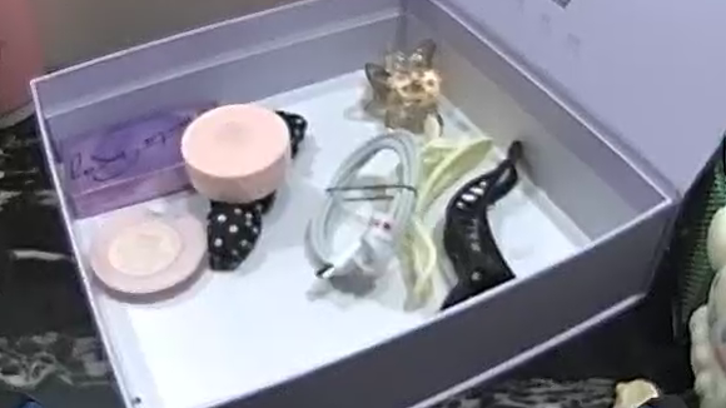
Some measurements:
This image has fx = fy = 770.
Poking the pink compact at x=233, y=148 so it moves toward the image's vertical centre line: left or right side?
left
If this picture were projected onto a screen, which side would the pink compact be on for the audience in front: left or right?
left
